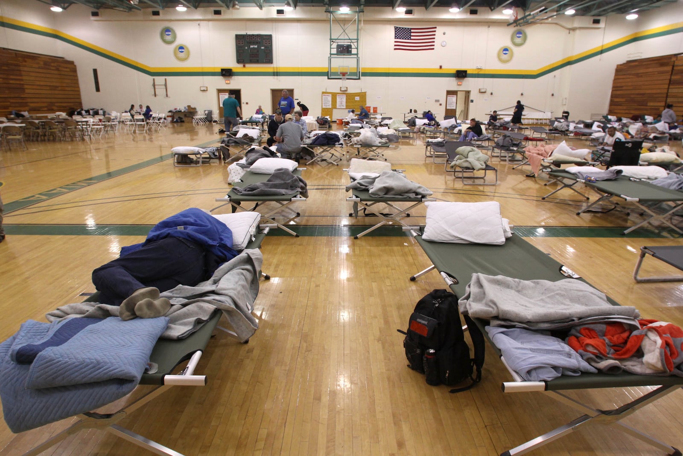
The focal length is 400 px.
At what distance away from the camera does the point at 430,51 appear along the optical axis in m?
19.4

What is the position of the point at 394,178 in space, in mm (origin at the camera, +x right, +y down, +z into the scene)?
(589, -544, 4453)

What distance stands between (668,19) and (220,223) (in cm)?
2164

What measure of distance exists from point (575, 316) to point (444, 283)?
160 cm

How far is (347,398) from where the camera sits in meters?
2.17

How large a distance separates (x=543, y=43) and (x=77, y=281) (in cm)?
2187

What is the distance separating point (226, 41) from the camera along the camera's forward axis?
19.2 meters

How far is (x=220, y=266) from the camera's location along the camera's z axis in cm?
259

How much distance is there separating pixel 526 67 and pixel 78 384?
22.2 m

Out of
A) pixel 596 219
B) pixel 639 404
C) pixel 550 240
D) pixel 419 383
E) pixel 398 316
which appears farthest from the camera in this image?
pixel 596 219

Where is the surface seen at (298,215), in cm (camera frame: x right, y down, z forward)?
(-51, -15, 474)

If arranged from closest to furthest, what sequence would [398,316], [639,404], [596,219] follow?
1. [639,404]
2. [398,316]
3. [596,219]

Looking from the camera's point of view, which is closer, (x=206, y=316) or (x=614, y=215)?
(x=206, y=316)

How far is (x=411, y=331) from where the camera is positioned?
7.66ft

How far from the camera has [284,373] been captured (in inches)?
92.8

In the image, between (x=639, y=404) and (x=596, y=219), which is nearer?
(x=639, y=404)

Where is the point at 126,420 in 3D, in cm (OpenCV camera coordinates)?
(-109, 97, 203)

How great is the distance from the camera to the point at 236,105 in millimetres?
11750

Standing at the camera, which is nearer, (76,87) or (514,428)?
(514,428)

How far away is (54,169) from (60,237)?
15.5ft

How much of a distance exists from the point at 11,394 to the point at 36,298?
6.49ft

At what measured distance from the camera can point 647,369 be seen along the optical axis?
1730 mm

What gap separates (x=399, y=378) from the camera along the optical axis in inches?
91.7
